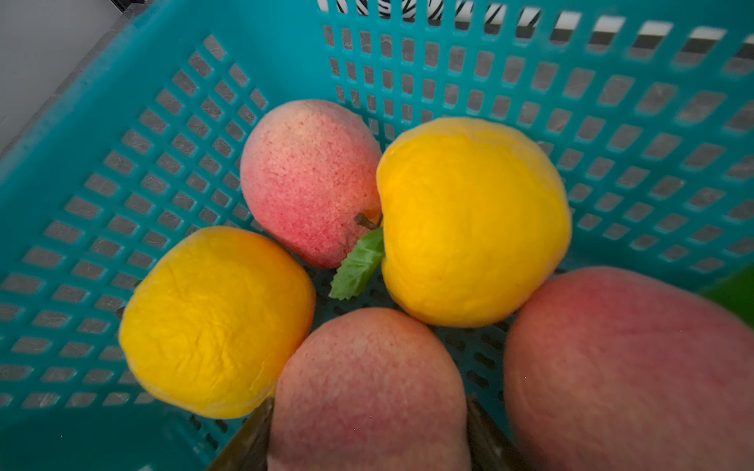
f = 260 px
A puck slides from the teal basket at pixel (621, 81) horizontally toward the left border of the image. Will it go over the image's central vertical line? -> Yes.
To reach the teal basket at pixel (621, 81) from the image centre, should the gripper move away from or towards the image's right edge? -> Towards.
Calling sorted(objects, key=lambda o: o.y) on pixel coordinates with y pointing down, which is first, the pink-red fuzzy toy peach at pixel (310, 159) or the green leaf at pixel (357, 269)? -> The pink-red fuzzy toy peach.
